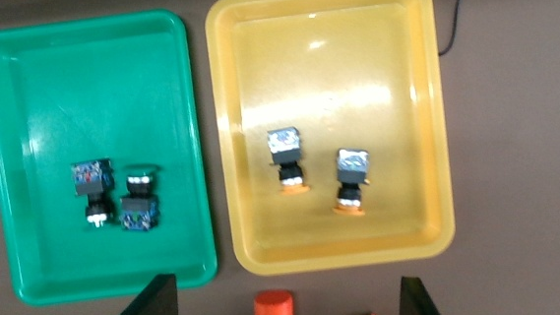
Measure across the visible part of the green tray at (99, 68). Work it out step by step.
Actual size ≈ 33.7 cm
Opposite edges: (80, 19), (117, 295)
Size in the image = √((117 - 80)² + (295 - 19)²) = 278 px
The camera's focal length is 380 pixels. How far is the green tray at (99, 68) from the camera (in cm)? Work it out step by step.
Depth = focal length × actual size / size in the image = 380 × 33.7 / 278 = 46.1 cm
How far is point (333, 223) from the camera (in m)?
0.48
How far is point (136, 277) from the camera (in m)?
0.48
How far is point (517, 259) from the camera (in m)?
0.48
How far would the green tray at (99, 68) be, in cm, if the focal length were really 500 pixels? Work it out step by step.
Depth = focal length × actual size / size in the image = 500 × 33.7 / 278 = 60.6 cm
